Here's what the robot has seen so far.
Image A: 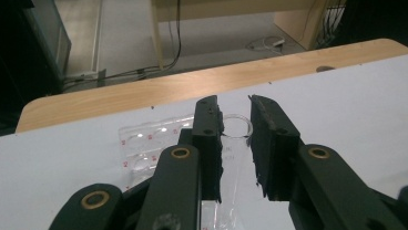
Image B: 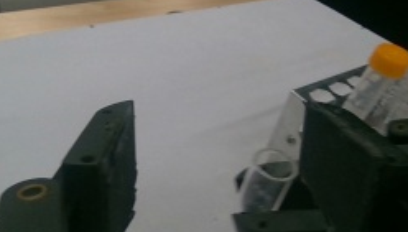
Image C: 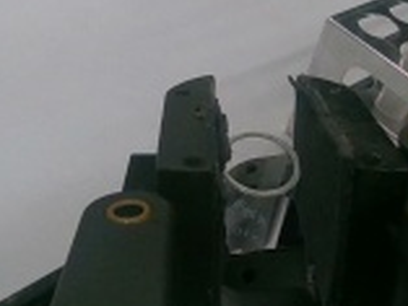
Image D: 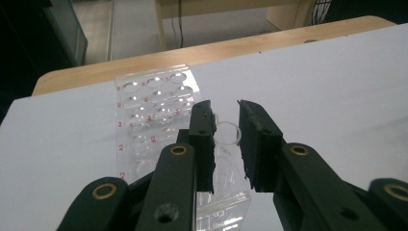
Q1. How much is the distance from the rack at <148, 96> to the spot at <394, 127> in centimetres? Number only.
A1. 29.4

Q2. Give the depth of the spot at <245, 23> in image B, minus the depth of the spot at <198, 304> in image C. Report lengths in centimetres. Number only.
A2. 41.7

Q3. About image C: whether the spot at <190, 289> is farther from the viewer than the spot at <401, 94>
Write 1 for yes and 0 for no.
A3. 0

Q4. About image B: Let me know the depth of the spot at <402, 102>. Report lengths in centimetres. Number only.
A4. 23.6

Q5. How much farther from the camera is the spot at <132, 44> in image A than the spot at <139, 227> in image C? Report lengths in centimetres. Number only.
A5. 184.3

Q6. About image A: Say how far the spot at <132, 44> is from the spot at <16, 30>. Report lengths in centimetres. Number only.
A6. 91.6

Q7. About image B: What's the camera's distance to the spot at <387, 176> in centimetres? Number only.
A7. 7.2

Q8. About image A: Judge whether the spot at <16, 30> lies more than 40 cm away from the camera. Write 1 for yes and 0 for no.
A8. 1

